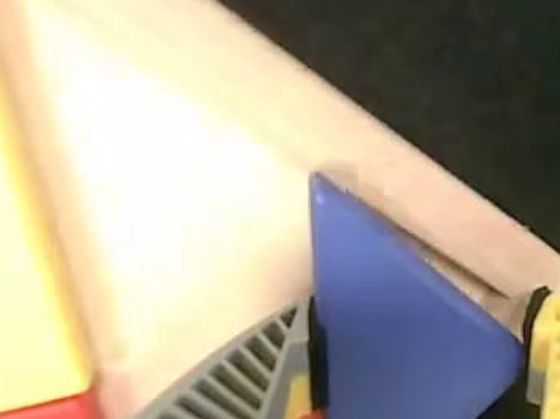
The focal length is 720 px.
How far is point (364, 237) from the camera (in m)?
0.11
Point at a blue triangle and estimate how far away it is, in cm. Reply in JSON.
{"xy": [421, 359], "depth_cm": 11.6}
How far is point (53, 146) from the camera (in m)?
0.11
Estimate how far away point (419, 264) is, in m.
0.11
